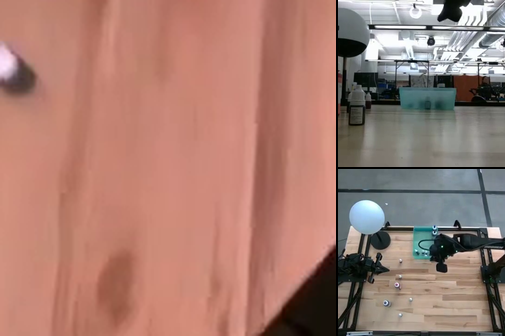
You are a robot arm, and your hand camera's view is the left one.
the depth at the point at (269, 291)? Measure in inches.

The depth is 13.6 inches.

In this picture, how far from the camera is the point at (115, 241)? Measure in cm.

Roughly 37.2 centimeters from the viewpoint.

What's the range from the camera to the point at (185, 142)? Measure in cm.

It's about 37.7 centimeters away.

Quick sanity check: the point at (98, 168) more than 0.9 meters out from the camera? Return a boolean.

False

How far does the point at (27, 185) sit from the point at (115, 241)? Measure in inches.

The distance is about 2.3 inches.

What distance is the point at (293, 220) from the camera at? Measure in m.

About 0.350 meters.

